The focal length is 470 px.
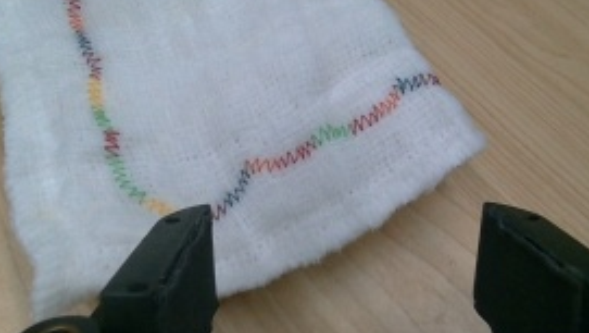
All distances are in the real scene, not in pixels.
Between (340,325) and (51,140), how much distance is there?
99 millimetres

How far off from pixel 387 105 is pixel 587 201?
0.088 meters

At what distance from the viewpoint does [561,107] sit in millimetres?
193

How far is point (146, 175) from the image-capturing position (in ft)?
0.440

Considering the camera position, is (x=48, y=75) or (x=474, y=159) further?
(x=474, y=159)

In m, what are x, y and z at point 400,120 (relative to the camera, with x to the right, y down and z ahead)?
(0.033, -0.014, 0.146)

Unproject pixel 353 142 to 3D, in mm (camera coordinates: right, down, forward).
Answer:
(18, -7, 143)

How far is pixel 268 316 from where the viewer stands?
137 mm

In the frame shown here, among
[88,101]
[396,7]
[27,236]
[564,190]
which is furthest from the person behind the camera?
[396,7]

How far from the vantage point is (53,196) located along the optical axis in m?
0.127

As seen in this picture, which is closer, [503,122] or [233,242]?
[233,242]

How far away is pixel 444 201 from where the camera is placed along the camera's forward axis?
164 millimetres

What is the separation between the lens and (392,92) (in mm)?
149

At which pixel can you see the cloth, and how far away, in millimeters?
(216, 105), 145 millimeters

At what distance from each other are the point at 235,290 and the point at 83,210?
4.6 cm

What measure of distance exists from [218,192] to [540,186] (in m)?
0.118

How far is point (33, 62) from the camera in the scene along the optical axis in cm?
15.2

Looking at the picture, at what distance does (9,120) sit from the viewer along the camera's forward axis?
14.2 centimetres
